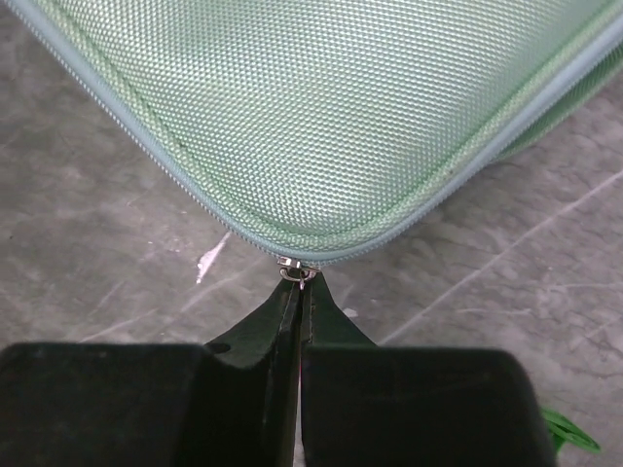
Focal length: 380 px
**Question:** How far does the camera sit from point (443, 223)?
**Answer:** 22.5 centimetres

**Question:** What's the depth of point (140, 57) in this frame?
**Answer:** 9.6 centimetres

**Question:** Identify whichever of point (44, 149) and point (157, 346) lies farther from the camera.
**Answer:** point (44, 149)

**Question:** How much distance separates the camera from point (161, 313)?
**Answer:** 22.1 centimetres

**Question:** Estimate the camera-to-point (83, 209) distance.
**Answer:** 21.5 centimetres

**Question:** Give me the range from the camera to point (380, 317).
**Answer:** 22.6 centimetres

